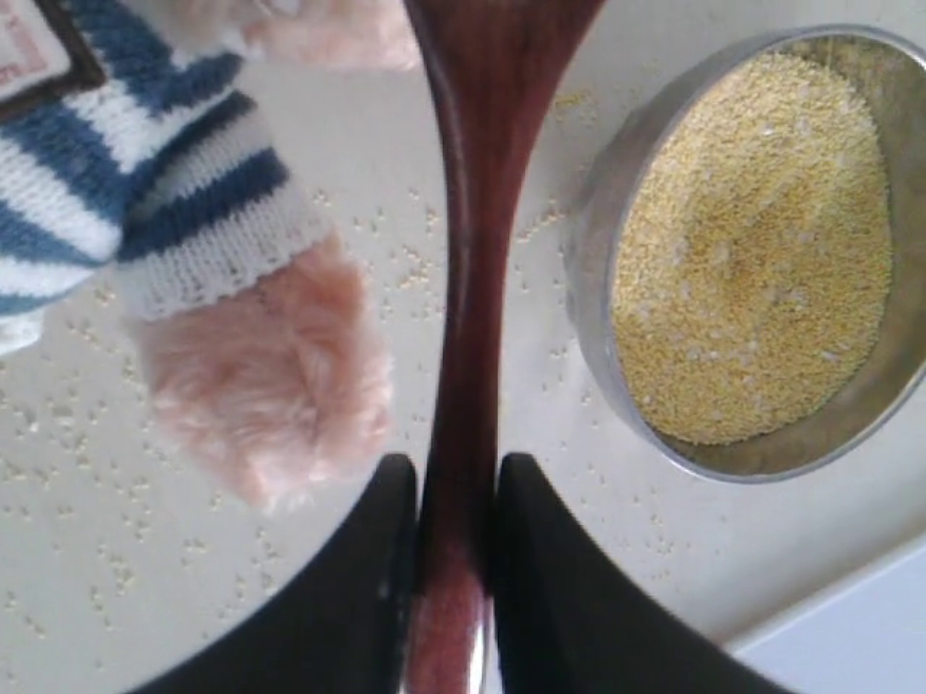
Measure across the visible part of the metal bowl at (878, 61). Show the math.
Actual size ≈ 13.7 cm
Opposite edges: (745, 41), (745, 480)
Apparent size = 480 - 41 = 439 px
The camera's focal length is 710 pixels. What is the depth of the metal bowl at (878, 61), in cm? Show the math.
Depth = focal length * actual size / apparent size = 710 * 13.7 / 439 = 22.2 cm
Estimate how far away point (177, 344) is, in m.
0.137
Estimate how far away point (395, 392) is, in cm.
25.1
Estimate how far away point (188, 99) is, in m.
0.125
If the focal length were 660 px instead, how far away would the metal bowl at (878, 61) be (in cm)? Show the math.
Depth = focal length * actual size / apparent size = 660 * 13.7 / 439 = 20.6 cm
